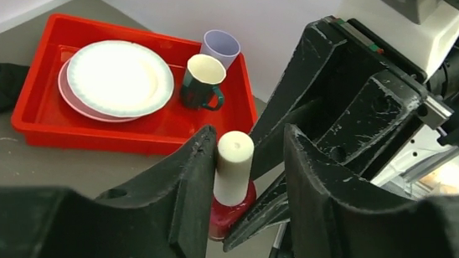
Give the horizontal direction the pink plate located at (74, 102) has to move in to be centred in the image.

right

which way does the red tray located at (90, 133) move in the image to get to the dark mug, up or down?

up

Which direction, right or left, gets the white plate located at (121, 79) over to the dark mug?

right

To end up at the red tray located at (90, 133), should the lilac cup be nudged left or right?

left

